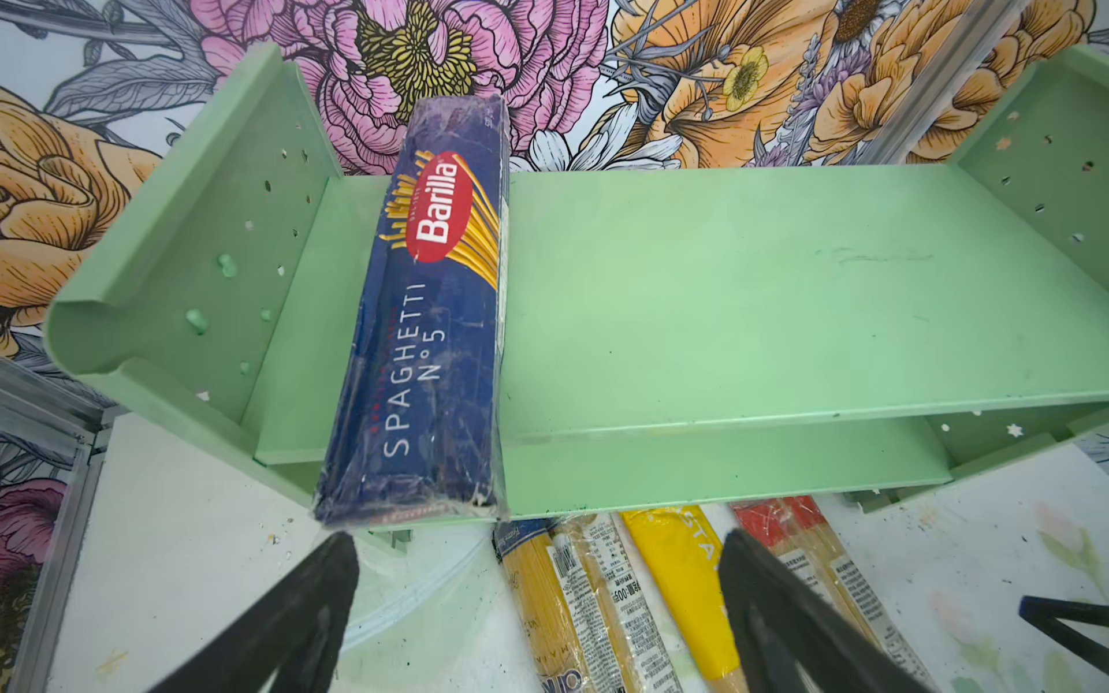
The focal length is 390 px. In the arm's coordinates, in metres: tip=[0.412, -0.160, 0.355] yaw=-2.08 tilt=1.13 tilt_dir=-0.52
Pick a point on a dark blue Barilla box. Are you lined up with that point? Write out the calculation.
Dark blue Barilla box: at (431, 336)
Spot straight below the gripper: (527, 631)
Gap right in the image ≈ -0.041 m
Gap up in the image ≈ 0.077 m
Image right, in the arm's axes = (cos(yaw), sin(yaw)) = (cos(-2.08), sin(-2.08)) = (-0.487, -0.873)
Image up, in the arm's axes = (-sin(yaw), cos(yaw)) = (0.873, -0.487)
Move = gap right × image right + gap up × image up = -0.041 × (-0.487, -0.873) + 0.077 × (0.873, -0.487) = (0.087, -0.002) m
Goal = tip + move = (0.412, -0.160) + (0.087, -0.002) = (0.499, -0.162) m
Distance to move = √(0.087² + (-0.002)²) = 0.087 m
Lined up (within 0.02 m)? 0.087 ≥ 0.02, so no
